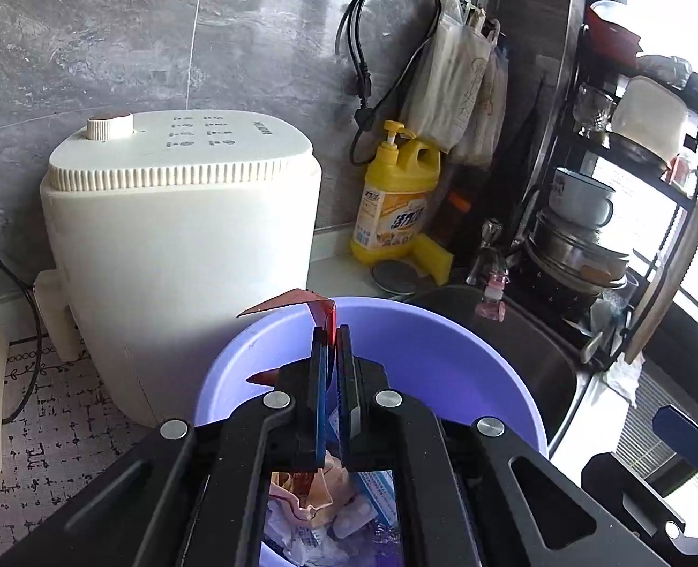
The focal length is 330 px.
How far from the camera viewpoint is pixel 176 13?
223 millimetres

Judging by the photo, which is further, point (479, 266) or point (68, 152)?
point (479, 266)

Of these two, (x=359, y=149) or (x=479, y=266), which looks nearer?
(x=359, y=149)

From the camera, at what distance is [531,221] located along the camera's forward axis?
59.3cm

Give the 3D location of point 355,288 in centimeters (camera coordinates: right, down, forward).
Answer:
(1.0, 0.8, 51.8)

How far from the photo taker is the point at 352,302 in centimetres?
22.7

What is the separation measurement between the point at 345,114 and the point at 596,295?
21.83 inches

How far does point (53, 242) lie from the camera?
0.141 m

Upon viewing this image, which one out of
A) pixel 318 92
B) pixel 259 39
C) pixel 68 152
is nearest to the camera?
pixel 68 152

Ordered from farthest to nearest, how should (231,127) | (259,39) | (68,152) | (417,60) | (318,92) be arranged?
(417,60) → (318,92) → (259,39) → (231,127) → (68,152)

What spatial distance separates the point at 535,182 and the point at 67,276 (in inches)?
28.25

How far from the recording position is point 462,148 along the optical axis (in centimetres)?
53.8

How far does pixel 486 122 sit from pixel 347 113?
0.267 metres

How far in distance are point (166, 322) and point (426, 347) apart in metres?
0.180

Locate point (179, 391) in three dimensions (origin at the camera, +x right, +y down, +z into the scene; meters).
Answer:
(-0.131, 0.088, 0.225)

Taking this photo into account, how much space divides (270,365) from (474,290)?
475mm

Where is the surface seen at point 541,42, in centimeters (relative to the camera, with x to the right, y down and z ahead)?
(40.3, -46.7, 44.4)

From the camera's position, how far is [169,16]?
0.220 m

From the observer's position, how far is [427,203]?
1.851ft

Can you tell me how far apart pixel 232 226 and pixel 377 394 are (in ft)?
0.414

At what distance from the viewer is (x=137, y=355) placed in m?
0.188

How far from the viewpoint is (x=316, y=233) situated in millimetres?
539

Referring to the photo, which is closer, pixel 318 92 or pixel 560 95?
pixel 318 92
